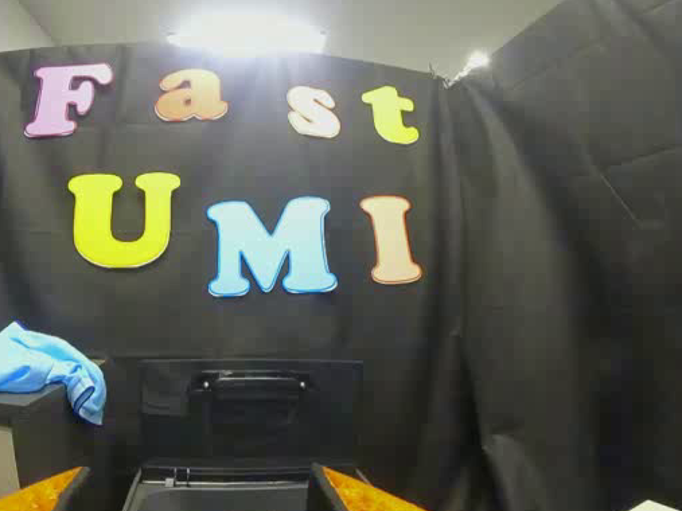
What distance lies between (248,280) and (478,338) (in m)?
0.67

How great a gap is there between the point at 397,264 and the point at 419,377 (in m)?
0.37

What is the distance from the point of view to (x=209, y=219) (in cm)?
118.4

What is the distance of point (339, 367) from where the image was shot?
2.189 ft

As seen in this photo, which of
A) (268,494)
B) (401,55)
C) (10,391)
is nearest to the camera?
(10,391)

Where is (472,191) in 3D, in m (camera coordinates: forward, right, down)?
(1.355, 0.428, -0.234)

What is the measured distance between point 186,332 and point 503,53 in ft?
4.70

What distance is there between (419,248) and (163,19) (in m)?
2.52

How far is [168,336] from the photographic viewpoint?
1071 millimetres

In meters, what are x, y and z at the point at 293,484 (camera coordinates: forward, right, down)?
(0.621, -0.054, 0.421)

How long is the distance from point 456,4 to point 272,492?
320.8 centimetres

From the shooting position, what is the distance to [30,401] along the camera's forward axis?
30.2cm

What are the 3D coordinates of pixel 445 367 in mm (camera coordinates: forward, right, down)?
(1236, 322, 360)

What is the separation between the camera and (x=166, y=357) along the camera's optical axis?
1.05 metres

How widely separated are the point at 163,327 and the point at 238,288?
23.6cm

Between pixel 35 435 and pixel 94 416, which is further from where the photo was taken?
pixel 94 416

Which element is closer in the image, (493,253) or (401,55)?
(493,253)

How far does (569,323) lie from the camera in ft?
3.23

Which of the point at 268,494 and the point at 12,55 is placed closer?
the point at 268,494

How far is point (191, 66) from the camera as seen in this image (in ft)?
4.35

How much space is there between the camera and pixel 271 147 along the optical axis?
129.8 cm

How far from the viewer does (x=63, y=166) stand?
3.553ft

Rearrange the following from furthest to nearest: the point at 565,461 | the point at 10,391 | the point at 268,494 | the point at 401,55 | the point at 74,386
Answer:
the point at 401,55, the point at 565,461, the point at 268,494, the point at 74,386, the point at 10,391
